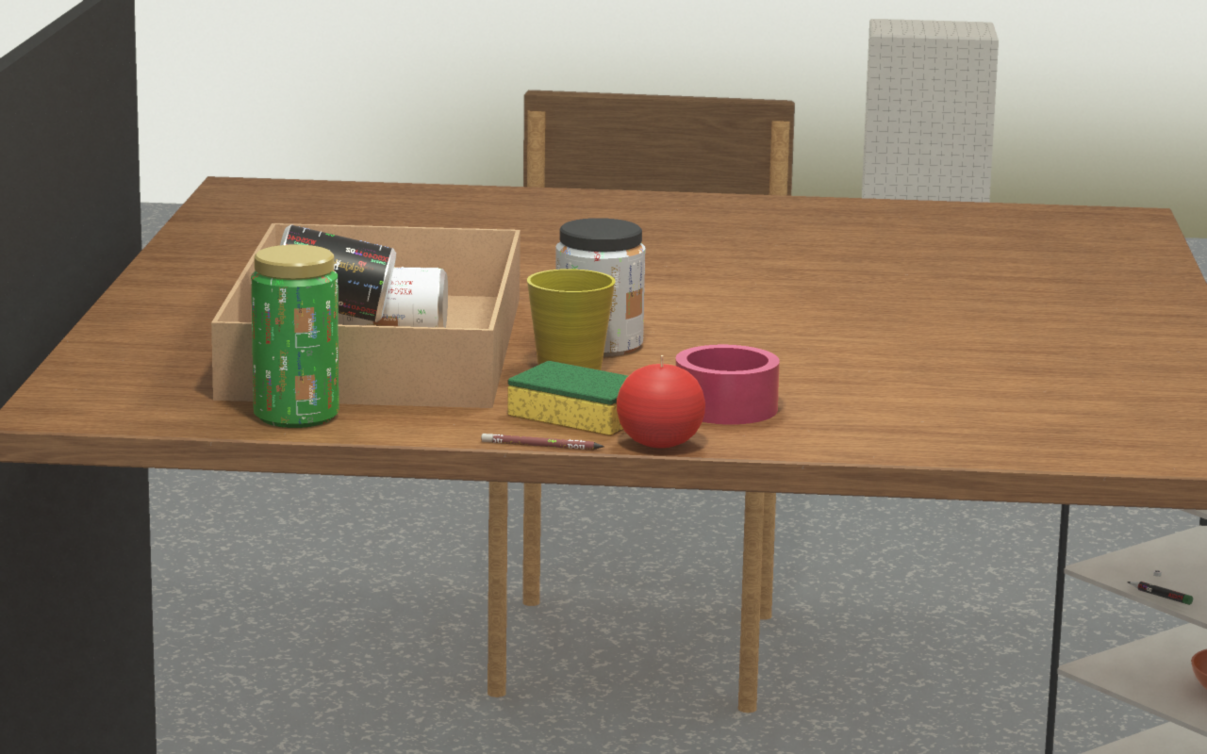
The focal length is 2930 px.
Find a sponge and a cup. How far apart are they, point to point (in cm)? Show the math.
Sponge: pixel (567, 397), depth ≈ 265.3 cm
Cup: pixel (570, 315), depth ≈ 276.6 cm
Gap across the image ≈ 7.7 cm
Depth gap = 276.6 - 265.3 = 11.3 cm
Total distance = √(gap across the image² + depth gap²) = √(7.7² + 11.3²) = 13.7 cm
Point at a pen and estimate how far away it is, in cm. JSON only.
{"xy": [540, 441], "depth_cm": 260.4}
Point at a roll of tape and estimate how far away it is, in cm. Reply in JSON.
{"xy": [734, 382], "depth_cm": 266.7}
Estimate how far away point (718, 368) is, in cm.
275.2
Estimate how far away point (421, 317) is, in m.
2.90
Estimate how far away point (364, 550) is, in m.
5.02
